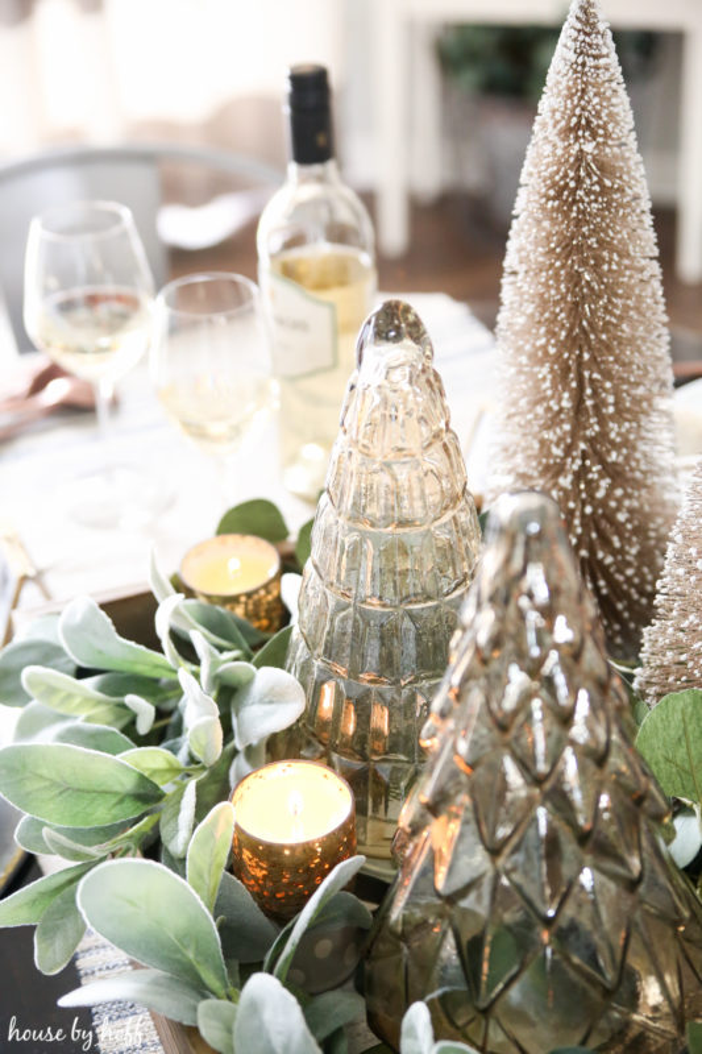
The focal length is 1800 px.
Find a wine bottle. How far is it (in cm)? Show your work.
Location: (312, 282)
Endpoints: (312, 65), (312, 499)
Span in pixels = 499 - 65 = 434 px
Actual span ≈ 27.9 cm
Distance = focal length · actual span / span in pixels = 1800 · 27.9 / 434 = 115.7 cm
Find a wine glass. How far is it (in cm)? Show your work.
Location: (92, 323)
Endpoints: (79, 202), (111, 526)
Span in pixels = √((111 - 79)² + (526 - 202)²) = 326 px
Actual span ≈ 22.7 cm
Distance = focal length · actual span / span in pixels = 1800 · 22.7 / 326 = 125.3 cm
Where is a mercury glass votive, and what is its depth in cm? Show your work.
Location: (290, 833)
Endpoints: (269, 913), (310, 762)
Span in pixels = √((310 - 269)² + (913 - 762)²) = 156 px
Actual span ≈ 6.9 cm
Distance = focal length · actual span / span in pixels = 1800 · 6.9 / 156 = 79.6 cm
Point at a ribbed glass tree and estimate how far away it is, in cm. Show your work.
Location: (385, 573)
Endpoints: (361, 850), (405, 305)
Span in pixels = √((405 - 361)² + (850 - 305)²) = 547 px
Actual span ≈ 24.2 cm
Distance = focal length · actual span / span in pixels = 1800 · 24.2 / 547 = 79.6 cm
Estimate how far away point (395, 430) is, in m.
0.77
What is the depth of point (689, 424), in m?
1.14
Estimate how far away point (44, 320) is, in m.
1.25
